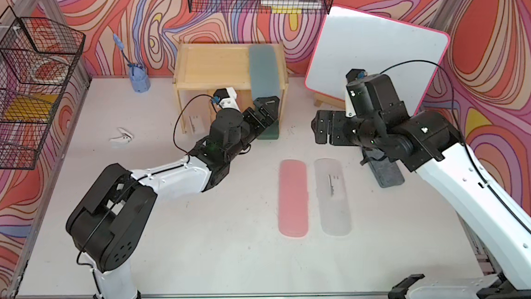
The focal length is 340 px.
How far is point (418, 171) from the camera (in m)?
0.49
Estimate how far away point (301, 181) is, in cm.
96.4
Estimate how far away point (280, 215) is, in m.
0.91
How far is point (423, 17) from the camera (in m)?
1.09
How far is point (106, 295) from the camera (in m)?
0.58
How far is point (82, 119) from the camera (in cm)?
114.5
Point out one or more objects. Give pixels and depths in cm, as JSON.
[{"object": "clear pencil case top", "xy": [333, 204], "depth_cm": 92.4}, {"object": "small white clip", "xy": [126, 137], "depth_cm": 104.4}, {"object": "yellow item in basket", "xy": [32, 109], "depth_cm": 73.2}, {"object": "blue pen cup", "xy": [139, 75], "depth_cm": 113.0}]
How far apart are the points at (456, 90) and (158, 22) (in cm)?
93.9
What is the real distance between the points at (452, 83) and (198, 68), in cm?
76.5
